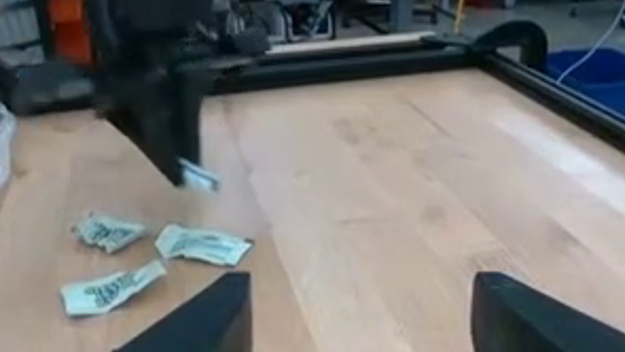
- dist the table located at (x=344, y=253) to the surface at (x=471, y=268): 78 millimeters.
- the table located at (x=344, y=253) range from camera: 435 millimeters.
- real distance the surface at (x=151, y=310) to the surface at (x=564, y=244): 257 millimeters.
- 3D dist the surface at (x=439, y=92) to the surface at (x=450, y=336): 397 millimeters.
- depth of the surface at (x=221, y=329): 82 millimeters.
